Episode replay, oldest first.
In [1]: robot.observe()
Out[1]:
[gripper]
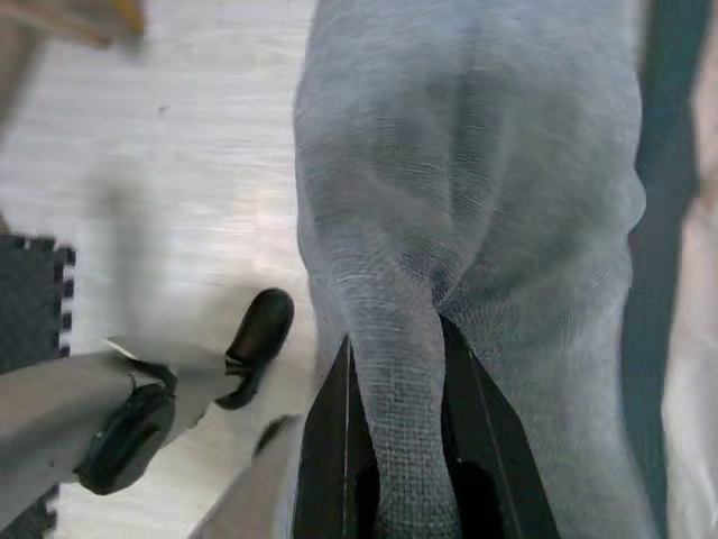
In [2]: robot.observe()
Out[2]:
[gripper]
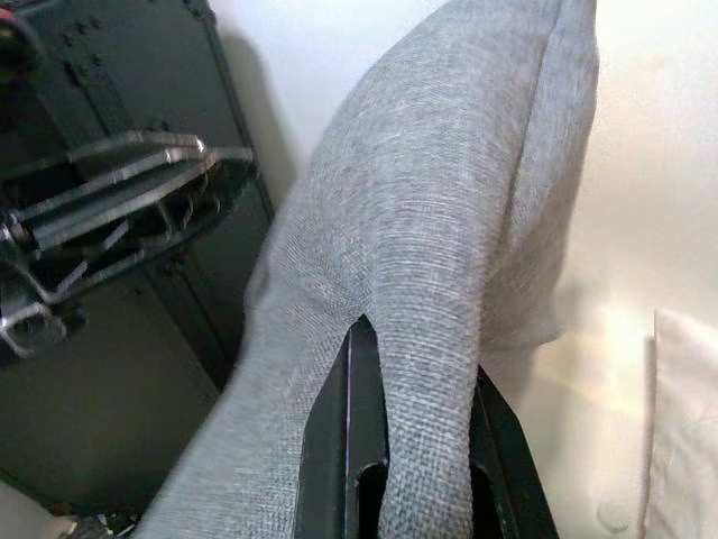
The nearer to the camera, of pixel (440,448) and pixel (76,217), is pixel (440,448).
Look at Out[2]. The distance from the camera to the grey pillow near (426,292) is 3.0 inches.
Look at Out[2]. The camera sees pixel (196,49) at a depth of 22.2 inches.
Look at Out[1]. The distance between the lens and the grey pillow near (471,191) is 4.2 inches.
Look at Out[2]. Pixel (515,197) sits 4.5 inches from the camera.
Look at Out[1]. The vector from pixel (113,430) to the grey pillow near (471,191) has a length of 14.0 inches.
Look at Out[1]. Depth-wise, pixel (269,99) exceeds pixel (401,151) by 23.9 inches.
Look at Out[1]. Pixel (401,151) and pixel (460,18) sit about 1.7 inches from each other.
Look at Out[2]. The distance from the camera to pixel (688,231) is 17.2 inches.
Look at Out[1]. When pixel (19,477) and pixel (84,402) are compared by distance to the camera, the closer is pixel (19,477).
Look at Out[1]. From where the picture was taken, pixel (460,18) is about 4.6 inches away.
